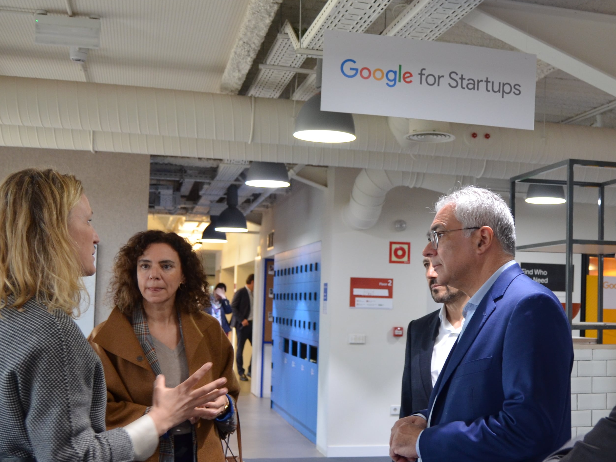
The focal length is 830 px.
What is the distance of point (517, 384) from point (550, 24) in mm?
2971

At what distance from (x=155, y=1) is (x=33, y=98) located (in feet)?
4.50

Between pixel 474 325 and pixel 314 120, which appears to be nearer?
pixel 474 325

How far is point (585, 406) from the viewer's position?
467cm

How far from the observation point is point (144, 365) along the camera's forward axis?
108 inches

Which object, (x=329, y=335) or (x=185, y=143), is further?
(x=329, y=335)

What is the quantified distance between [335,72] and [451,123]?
2.43m

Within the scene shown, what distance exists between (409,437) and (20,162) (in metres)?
7.44

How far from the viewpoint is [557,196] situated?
803 cm

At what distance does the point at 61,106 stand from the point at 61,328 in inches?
184

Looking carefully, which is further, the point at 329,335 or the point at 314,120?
the point at 329,335

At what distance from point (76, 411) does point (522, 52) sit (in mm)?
3335

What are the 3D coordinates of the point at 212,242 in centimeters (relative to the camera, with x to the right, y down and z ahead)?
(-219, 29, 1990)

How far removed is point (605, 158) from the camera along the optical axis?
6877 millimetres

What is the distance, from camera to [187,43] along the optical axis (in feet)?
20.1

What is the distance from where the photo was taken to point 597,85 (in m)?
4.35

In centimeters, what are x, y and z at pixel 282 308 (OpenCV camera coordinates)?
(-34, 110, 1189)

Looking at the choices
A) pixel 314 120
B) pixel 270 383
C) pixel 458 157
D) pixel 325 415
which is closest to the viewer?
pixel 314 120

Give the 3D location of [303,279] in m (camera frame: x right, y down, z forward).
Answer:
(-0.05, 0.62, 10.50)

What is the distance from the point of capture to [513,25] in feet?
13.5

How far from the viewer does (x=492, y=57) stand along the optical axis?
4.16 m

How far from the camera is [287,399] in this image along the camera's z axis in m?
11.3

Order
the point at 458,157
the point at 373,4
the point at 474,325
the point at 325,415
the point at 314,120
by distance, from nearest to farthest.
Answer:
the point at 474,325 → the point at 373,4 → the point at 314,120 → the point at 458,157 → the point at 325,415
